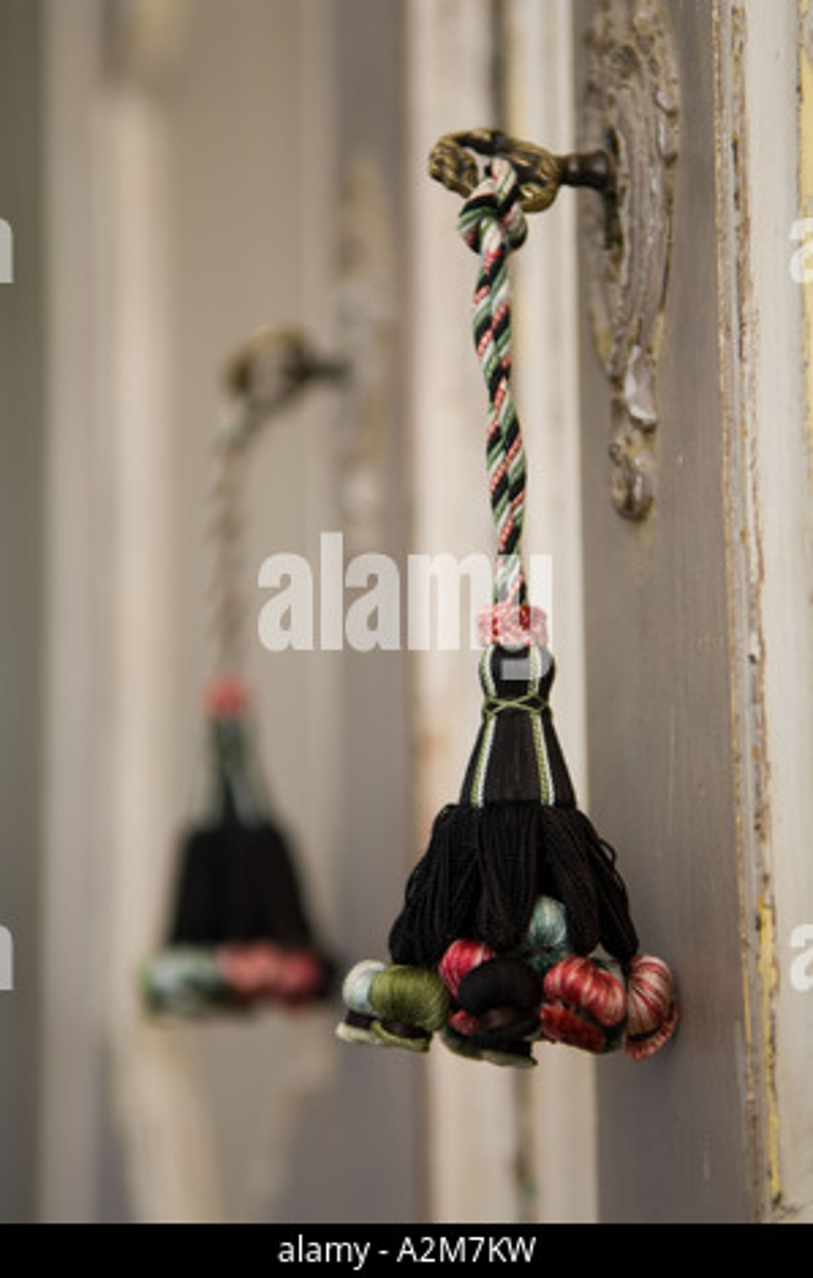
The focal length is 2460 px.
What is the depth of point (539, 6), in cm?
75.0
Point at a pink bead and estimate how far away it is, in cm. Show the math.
Location: (648, 1007)
Opposite edges: (645, 1059), (651, 955)
Apparent size = sqrt((651 - 645)**2 + (1059 - 955)**2) = 104 px
Actual size ~ 2.5 cm
Depth = focal length * actual size / apparent size = 2460 * 2.5 / 104 = 59.1 cm
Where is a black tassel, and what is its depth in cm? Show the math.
Location: (515, 898)
Opposite edges: (504, 1061), (531, 648)
Apparent size = sqrt((531 - 504)**2 + (1061 - 648)**2) = 414 px
Actual size ~ 9.8 cm
Depth = focal length * actual size / apparent size = 2460 * 9.8 / 414 = 58.2 cm
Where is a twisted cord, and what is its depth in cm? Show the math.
Location: (490, 338)
Opposite edges: (496, 159), (512, 605)
Apparent size = sqrt((512 - 496)**2 + (605 - 159)**2) = 446 px
Actual size ~ 11.0 cm
Depth = focal length * actual size / apparent size = 2460 * 11.0 / 446 = 60.7 cm
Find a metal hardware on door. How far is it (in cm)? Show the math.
Location: (526, 167)
Opposite edges: (430, 156), (613, 178)
Apparent size = sqrt((613 - 430)**2 + (178 - 156)**2) = 184 px
Actual size ~ 4.6 cm
Depth = focal length * actual size / apparent size = 2460 * 4.6 / 184 = 61.5 cm
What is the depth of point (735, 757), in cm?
58.8
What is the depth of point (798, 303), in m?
0.588
